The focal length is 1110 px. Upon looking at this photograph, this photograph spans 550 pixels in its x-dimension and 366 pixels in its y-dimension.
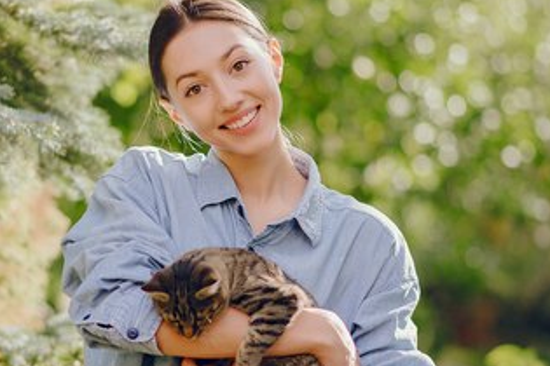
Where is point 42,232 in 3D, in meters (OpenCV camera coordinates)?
(-0.78, 0.17, 3.65)

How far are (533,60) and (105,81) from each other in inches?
192

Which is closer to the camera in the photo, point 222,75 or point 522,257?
point 222,75

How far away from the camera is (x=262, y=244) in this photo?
2.29 metres

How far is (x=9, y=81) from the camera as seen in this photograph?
3013mm

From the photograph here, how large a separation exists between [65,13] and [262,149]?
3.45ft

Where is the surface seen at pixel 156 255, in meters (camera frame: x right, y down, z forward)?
(-0.23, 0.14, 2.17)

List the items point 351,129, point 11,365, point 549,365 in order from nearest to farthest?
1. point 11,365
2. point 351,129
3. point 549,365

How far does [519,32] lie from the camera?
7642 millimetres

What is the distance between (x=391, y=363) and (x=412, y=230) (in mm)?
7628

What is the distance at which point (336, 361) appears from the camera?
6.79ft

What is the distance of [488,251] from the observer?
1143 centimetres

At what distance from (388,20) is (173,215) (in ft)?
14.4

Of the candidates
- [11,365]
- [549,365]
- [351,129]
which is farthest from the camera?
[549,365]

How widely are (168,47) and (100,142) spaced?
78cm

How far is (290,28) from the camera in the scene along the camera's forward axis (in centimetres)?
638

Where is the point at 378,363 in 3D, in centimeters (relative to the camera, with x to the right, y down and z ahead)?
(20, 35, 216)

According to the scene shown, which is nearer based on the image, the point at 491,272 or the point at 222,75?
the point at 222,75

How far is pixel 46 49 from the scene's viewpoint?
3.09 m

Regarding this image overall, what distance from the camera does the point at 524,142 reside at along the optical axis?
281 inches

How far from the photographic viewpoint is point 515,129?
7028 millimetres

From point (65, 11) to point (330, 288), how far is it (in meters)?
1.39

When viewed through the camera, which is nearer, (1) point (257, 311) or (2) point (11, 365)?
(1) point (257, 311)
